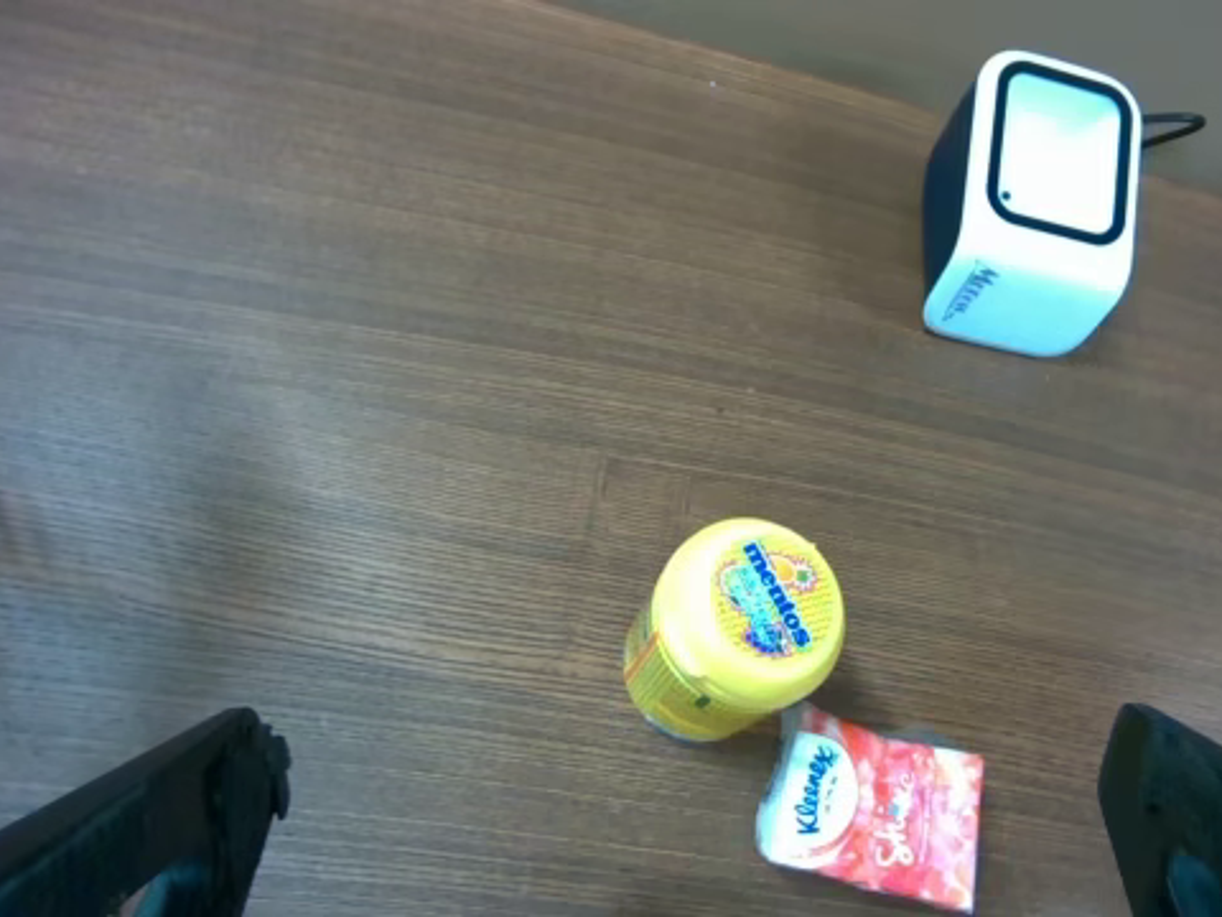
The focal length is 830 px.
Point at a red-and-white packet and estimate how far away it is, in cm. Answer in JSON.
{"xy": [869, 811], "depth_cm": 27.9}
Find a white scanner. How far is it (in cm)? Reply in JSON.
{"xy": [1037, 151], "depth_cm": 38.8}
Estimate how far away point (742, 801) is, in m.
0.30
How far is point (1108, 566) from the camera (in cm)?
38.4
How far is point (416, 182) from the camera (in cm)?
39.7
